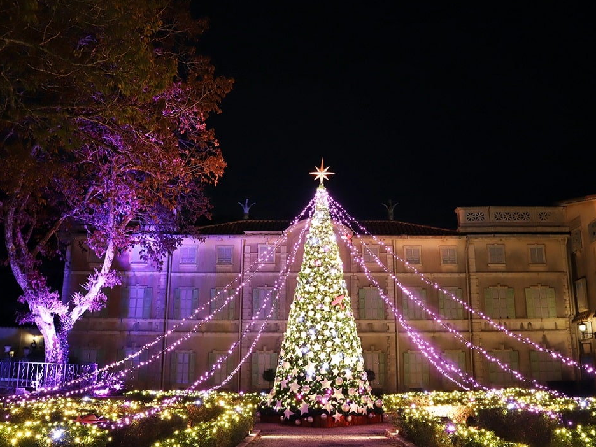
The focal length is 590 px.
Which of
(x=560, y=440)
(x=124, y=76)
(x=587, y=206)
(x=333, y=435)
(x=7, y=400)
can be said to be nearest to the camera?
(x=560, y=440)

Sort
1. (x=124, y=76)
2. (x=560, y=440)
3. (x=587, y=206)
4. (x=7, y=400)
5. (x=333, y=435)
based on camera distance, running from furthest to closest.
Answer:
(x=587, y=206), (x=7, y=400), (x=333, y=435), (x=124, y=76), (x=560, y=440)

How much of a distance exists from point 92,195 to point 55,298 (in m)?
3.41

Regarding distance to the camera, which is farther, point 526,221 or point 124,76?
point 526,221

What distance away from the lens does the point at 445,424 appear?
377 inches

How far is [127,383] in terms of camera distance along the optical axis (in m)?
26.4

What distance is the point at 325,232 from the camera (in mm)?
16153

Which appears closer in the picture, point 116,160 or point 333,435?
point 333,435

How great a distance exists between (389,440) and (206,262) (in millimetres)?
17490

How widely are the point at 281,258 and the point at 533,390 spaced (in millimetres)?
12404

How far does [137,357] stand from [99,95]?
17.9 m

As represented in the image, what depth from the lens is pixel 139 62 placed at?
10586 mm

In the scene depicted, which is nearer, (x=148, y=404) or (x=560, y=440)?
(x=560, y=440)

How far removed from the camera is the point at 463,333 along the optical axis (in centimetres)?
2708

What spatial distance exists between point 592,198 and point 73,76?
72.0 feet

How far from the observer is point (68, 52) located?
1090 centimetres

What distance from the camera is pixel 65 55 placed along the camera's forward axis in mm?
10763

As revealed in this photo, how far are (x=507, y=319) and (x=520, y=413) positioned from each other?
16351 mm

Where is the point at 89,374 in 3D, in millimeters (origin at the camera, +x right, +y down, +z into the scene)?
(-7362, 5328, 21109)

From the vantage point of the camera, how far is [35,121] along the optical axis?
12.1m

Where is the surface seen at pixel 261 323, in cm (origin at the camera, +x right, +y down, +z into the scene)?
(-169, 467, 2743)

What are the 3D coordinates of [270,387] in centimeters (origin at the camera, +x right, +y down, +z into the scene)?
(-123, 732, 2629)

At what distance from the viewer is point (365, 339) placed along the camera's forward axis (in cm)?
2711
